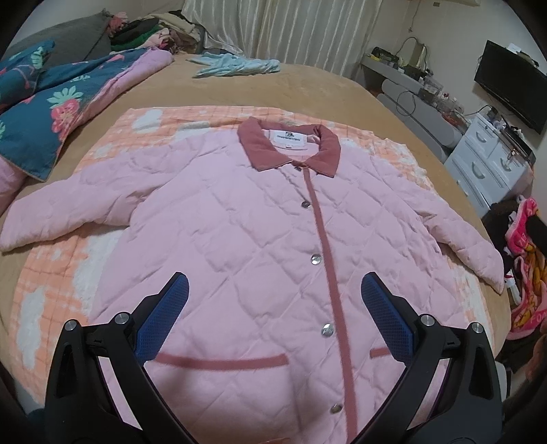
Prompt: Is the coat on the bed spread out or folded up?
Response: The coat is spread out flat with its sleeves stretched to the sides.

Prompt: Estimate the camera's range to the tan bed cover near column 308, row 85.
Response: I'd estimate 90.1 cm.

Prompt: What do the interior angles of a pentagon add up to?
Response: The interior angles of a pentagon add up to 540 degrees.

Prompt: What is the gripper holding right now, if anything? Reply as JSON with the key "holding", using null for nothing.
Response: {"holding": null}

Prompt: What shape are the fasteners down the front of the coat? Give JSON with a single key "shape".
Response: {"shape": "round"}

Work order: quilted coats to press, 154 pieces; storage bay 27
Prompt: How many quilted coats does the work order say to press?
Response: The work order says to press 154 pieces.

